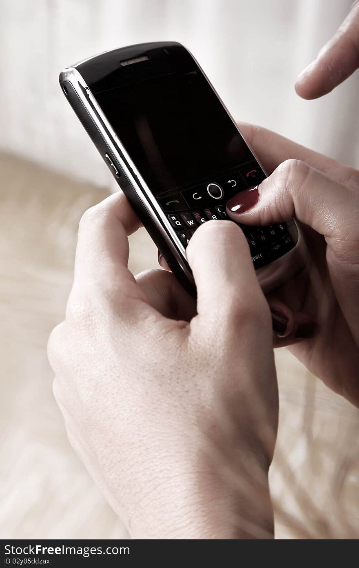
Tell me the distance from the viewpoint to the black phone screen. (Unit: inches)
Around 11.3 inches
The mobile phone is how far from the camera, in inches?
Around 11.2 inches
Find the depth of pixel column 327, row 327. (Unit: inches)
Around 11.8 inches
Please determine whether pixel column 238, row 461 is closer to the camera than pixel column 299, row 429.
Yep
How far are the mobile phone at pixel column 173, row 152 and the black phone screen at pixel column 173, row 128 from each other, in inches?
Around 0.4 inches
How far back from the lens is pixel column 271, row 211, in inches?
Around 10.8 inches
